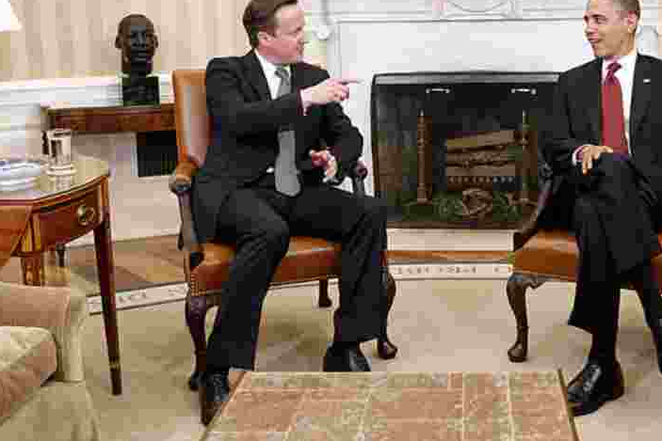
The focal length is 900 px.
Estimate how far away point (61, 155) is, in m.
3.059
